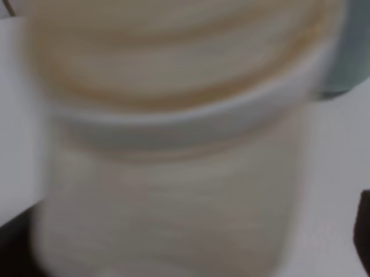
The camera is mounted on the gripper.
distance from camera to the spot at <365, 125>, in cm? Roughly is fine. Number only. 18
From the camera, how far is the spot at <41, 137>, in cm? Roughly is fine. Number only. 17
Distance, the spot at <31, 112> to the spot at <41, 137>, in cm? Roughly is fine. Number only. 2
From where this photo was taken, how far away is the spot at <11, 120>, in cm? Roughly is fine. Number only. 17
